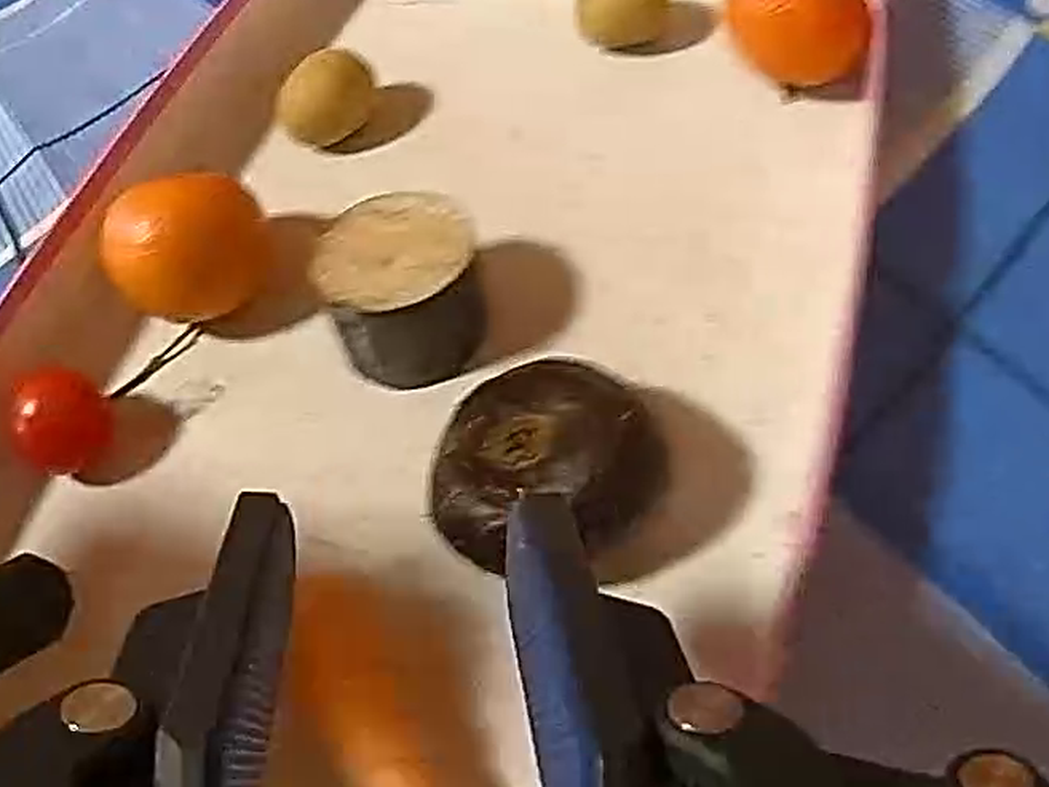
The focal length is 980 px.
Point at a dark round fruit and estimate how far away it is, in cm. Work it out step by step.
Location: (558, 423)
Edge pixels: (431, 480), (659, 442)
Span in the image = √((659 - 431)² + (480 - 442)²) = 231 px
True span ≈ 4.2 cm
Depth = focal length × true span / span in the image = 980 × 4.2 / 231 = 17.8 cm
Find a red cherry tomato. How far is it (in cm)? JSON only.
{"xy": [61, 415], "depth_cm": 21.3}
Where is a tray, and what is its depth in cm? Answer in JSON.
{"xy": [672, 221], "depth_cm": 22.8}
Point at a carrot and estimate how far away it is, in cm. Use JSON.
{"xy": [344, 682], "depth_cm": 17.3}
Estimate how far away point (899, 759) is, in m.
0.14
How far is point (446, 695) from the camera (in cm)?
17.0
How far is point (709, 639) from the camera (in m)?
0.16
